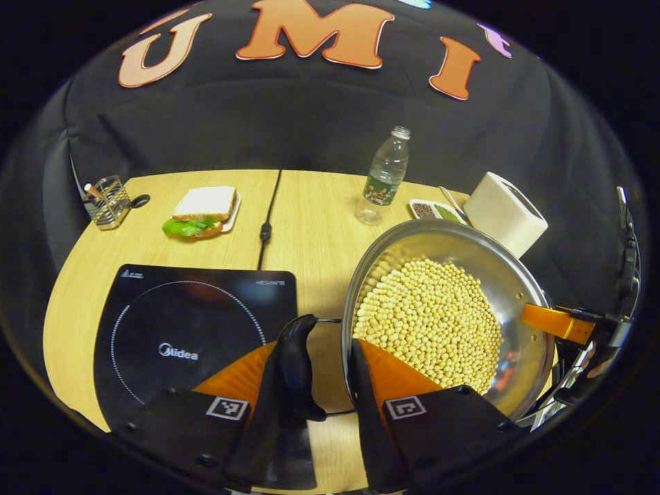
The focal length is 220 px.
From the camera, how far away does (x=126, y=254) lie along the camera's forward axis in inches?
8.98

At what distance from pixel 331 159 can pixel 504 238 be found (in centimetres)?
44.9

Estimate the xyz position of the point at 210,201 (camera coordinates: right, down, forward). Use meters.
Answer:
(-0.191, -0.085, 0.307)

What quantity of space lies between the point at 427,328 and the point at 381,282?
0.060m

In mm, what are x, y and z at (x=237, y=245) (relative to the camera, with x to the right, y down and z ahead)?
(-130, -3, 291)

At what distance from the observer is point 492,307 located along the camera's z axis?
0.610 ft

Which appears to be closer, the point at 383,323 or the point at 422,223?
the point at 383,323

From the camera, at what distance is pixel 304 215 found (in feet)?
1.200

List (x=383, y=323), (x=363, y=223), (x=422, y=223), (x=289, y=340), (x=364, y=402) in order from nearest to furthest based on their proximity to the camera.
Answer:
(x=364, y=402)
(x=289, y=340)
(x=383, y=323)
(x=422, y=223)
(x=363, y=223)

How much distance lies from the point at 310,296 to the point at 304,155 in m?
0.411

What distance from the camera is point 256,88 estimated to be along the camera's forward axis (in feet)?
1.128

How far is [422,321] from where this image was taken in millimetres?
159

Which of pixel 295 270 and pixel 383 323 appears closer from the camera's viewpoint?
pixel 383 323

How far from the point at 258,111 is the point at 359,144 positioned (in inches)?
10.24

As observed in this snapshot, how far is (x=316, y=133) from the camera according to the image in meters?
0.455

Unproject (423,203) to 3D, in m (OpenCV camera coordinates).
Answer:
(0.204, -0.107, 0.441)

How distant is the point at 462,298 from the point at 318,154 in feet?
1.563

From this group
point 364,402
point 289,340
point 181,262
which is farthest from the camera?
point 181,262

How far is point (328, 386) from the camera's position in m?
0.184

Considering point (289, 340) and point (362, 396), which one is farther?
point (289, 340)

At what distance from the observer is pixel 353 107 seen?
408 mm

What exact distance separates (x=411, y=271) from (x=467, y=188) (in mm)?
629

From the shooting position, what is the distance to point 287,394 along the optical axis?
0.086 metres
